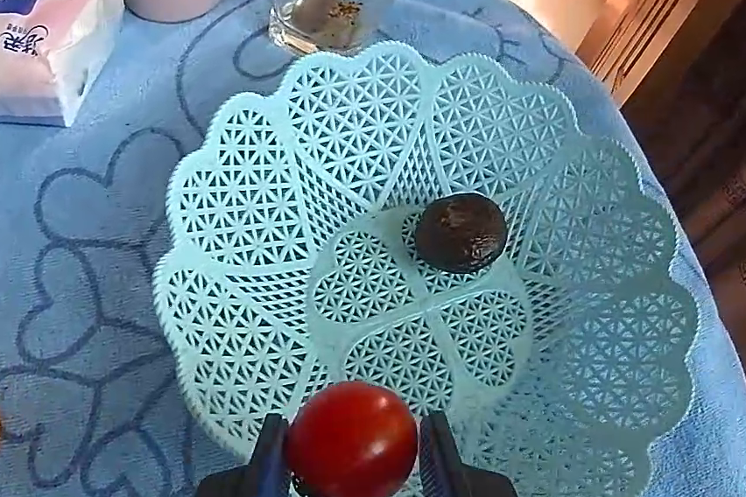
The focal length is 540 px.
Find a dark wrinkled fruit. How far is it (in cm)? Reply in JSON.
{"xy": [460, 234], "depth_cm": 22.2}
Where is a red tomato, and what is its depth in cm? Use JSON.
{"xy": [351, 445], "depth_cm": 10.5}
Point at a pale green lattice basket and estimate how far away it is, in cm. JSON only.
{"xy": [447, 80], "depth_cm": 23.9}
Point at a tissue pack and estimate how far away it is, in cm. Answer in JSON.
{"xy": [9, 56], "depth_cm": 19.9}
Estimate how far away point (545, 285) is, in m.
0.25
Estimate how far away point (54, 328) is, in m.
0.20
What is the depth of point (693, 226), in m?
0.81
